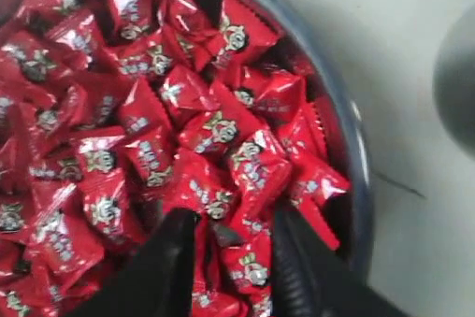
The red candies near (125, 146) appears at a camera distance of 8.5 inches.
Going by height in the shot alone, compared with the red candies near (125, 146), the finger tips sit lower.
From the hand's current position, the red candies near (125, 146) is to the left.
